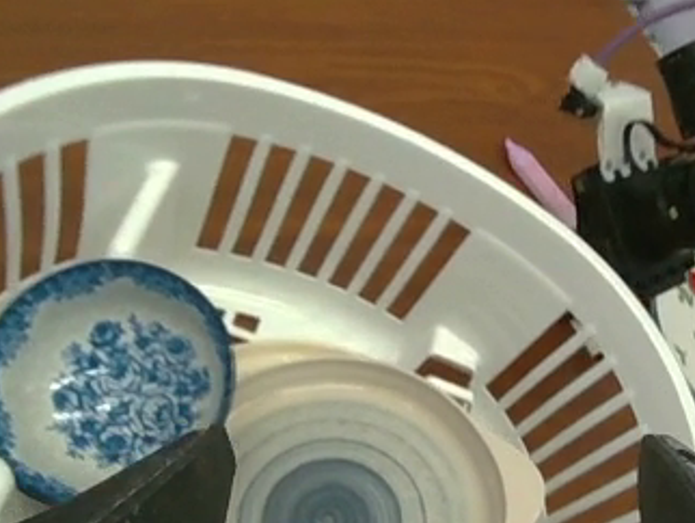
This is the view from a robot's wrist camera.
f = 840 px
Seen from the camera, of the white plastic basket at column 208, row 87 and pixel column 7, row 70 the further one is pixel column 7, row 70.
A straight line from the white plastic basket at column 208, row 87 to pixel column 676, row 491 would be 37cm long.
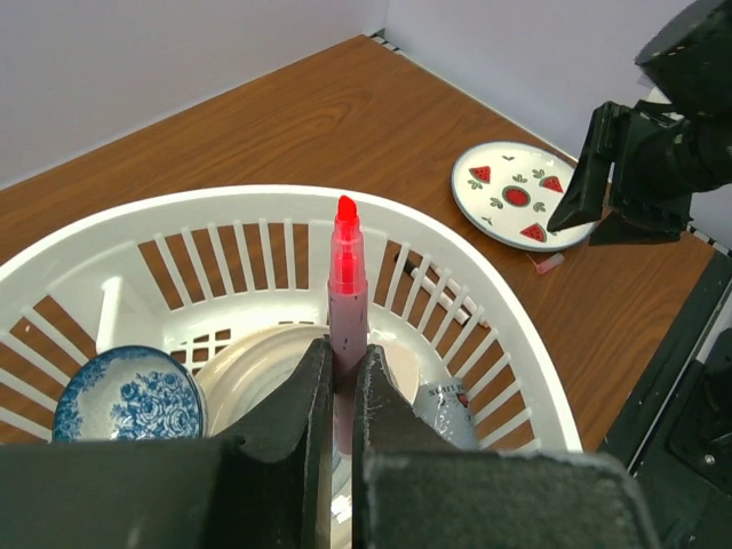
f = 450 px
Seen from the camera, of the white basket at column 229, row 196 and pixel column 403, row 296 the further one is pixel column 403, row 296.
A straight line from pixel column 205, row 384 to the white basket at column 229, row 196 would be 17cm long.
